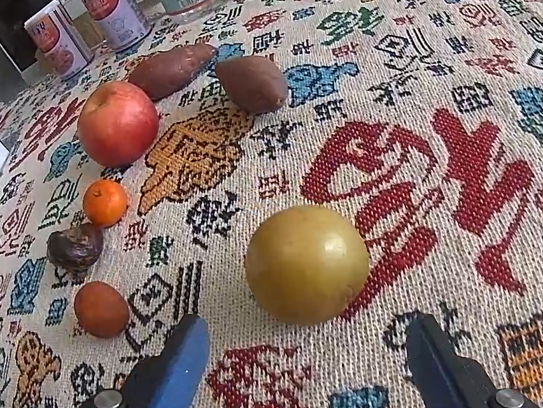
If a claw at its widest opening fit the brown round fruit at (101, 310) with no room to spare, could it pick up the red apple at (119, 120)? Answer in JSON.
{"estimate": "no"}
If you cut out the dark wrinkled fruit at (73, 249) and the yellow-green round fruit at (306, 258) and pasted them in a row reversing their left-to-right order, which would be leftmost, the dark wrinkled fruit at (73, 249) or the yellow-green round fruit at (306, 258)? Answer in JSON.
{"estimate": "the yellow-green round fruit"}
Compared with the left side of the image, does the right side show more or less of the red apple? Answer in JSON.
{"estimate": "less"}
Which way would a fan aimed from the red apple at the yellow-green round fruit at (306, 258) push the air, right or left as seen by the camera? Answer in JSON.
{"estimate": "right"}
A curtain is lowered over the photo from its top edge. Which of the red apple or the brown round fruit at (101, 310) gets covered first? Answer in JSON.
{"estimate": "the red apple"}
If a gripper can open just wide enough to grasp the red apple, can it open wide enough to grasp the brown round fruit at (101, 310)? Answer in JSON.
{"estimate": "yes"}
